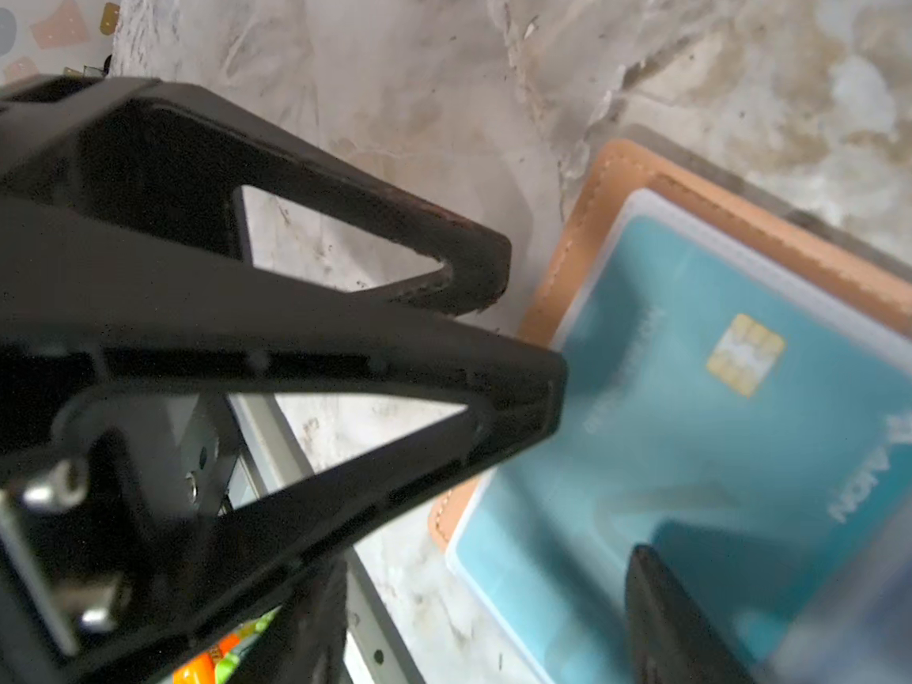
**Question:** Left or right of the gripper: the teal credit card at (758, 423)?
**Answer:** Hmm, right.

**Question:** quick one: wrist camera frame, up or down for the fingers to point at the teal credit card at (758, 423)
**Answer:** I'd say up.

